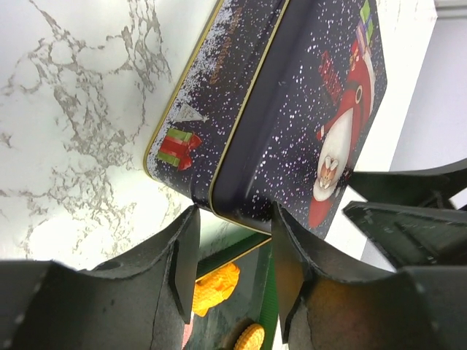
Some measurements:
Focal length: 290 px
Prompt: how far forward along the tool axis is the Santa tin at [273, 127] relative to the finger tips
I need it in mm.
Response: I'd say 16 mm.

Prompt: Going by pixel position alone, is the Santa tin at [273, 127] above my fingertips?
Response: Yes.

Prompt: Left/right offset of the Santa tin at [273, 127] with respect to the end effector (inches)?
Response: Roughly 0.7 in right for the Santa tin at [273, 127].

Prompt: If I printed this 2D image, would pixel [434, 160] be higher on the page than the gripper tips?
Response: Yes.

